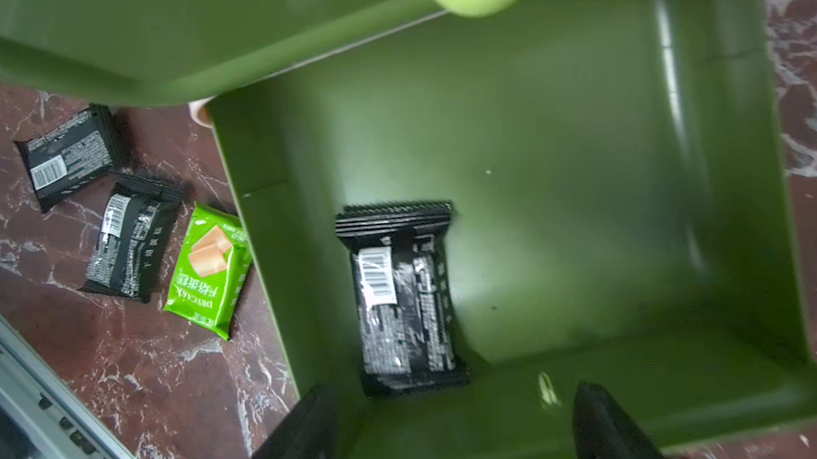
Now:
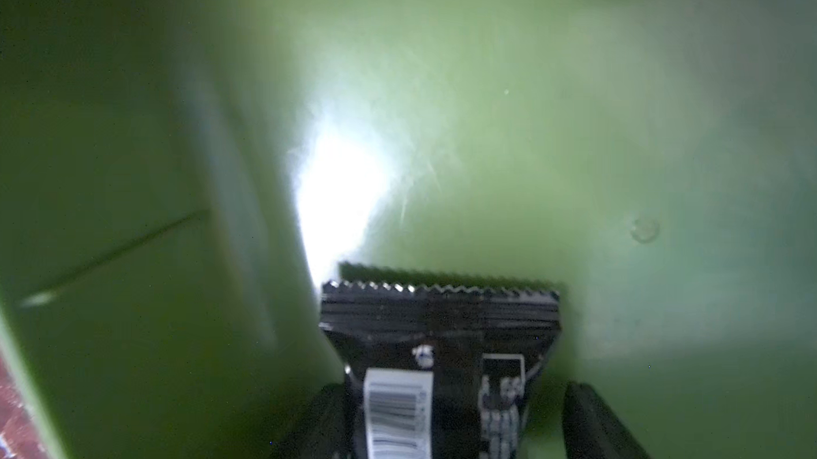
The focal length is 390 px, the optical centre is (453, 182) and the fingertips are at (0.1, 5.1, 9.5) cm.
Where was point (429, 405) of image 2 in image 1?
[390, 262]
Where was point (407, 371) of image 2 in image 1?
[378, 247]
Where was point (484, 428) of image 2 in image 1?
[417, 269]
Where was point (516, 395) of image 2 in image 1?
[429, 251]
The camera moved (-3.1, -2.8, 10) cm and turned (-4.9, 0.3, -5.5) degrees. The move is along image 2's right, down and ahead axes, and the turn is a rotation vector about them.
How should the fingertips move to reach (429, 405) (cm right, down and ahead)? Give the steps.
Match in image 1: (390, 262)
Lens distortion: small
Without the rotation = (390, 262) rotated by (4.9, -0.3, 5.5) degrees = (383, 221)
Parallax in y = 221 - 405 = -184 px
Pixels from centre = 221 - 182 = 39 px
Depth = (focal length * move down - pixels from centre * move ahead) / parallax = (390 * (-2.8) - 39 * 10) / (-184) = (-1092 - 390) / (-184) = -1482 / (-184) = 8.1 cm
Right of the camera ≈ -0.5 cm
Down from the camera ≈ 4.3 cm
From the fingertips = (right, down, depth) - fingertips = (-0.5, 4.3, 8.1) - (0.1, 5.1, 9.5) = (-0.6, -0.8, -1.4) cm
Between the fingers? maybe
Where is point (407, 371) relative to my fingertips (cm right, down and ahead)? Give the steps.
Match in image 1: (378, 247)
Lens distortion: small
Without the rotation = (378, 247) rotated by (4.9, -0.3, 5.5) degrees = (372, 206)
Parallax in y = 206 - 371 = -165 px
Pixels from centre = 206 - 182 = 24 px
Depth = (focal length * move down - pixels from centre * move ahead) / parallax = (390 * (-2.8) - 24 * 10) / (-165) = (-1092 - 240) / (-165) = -1332 / (-165) = 8.1 cm
Right of the camera ≈ -1.0 cm
Down from the camera ≈ 3.7 cm
From the fingertips = (right, down, depth) - fingertips = (-1.0, 3.7, 8.1) - (0.1, 5.1, 9.5) = (-1.1, -1.4, -1.4) cm
Between the fingers? no
